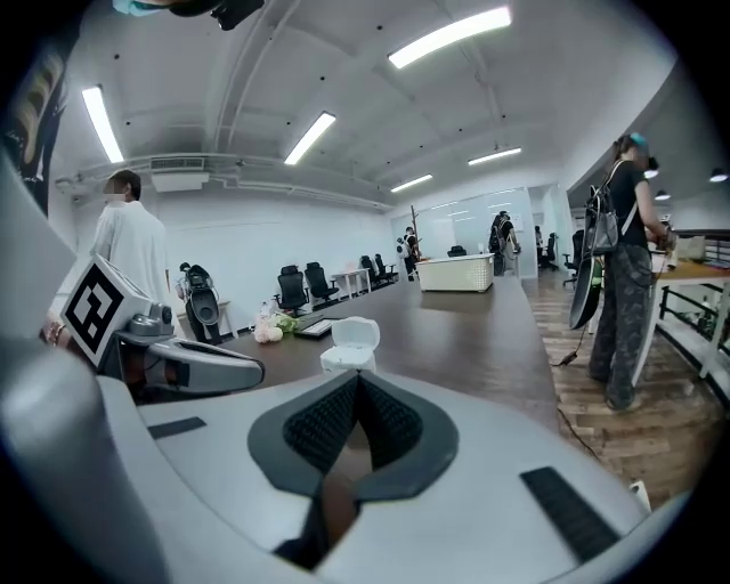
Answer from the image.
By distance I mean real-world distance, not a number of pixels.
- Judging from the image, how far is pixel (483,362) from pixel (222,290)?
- Between pixel (483,362) and pixel (222,290), the distance is 12.1ft.
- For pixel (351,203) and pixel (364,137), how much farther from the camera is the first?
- Along the depth axis, pixel (351,203) lies beyond pixel (364,137) by 5.6ft.
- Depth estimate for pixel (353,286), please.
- The distance between the lens and pixel (353,286) is 15.0ft.
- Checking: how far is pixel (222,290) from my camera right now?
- Pixel (222,290) appears at a camera distance of 8.8ft.
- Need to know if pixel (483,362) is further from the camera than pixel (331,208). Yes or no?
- no
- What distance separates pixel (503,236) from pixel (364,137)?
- Pixel (364,137) lies at a distance from pixel (503,236) of about 11.7ft.
